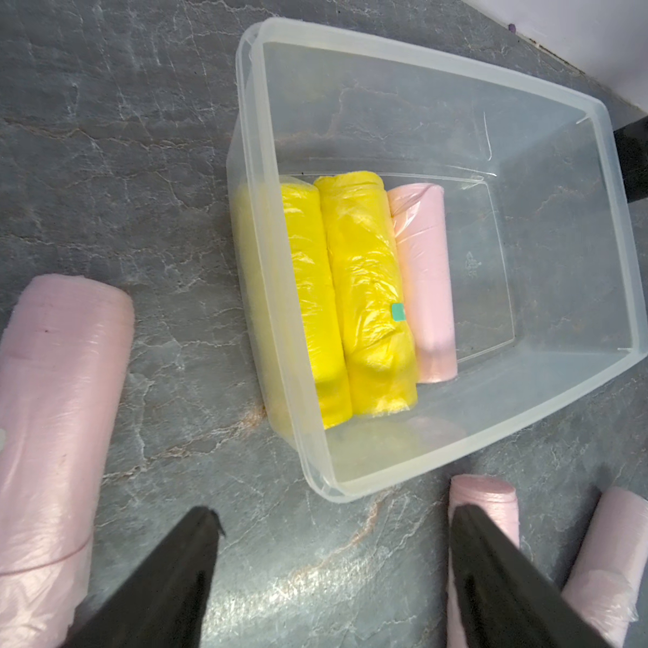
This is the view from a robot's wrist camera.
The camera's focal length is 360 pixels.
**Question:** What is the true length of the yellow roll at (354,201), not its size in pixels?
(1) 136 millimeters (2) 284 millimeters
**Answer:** (1) 136 millimeters

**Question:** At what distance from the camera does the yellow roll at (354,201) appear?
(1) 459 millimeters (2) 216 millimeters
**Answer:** (2) 216 millimeters

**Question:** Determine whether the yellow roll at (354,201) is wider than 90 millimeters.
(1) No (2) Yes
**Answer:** (1) No

